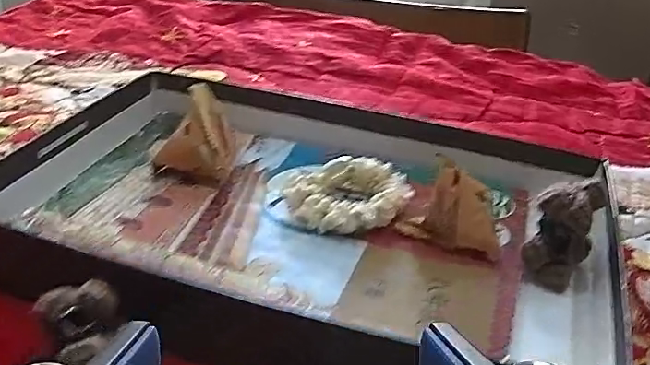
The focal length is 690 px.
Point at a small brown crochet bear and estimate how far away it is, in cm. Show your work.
Position in the image: (559, 247)
Endpoints: (544, 288), (575, 182)
Size in the image = √((575 − 544)² + (288 − 182)²) = 110 px
Real size ≈ 5.8 cm
Depth = focal length × real size ÷ size in the image = 690 × 5.8 ÷ 110 = 36.4 cm
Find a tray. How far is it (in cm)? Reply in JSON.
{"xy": [215, 310], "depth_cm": 27.0}
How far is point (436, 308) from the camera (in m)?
0.320
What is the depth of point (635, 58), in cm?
137.9
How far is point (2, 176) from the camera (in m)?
0.357
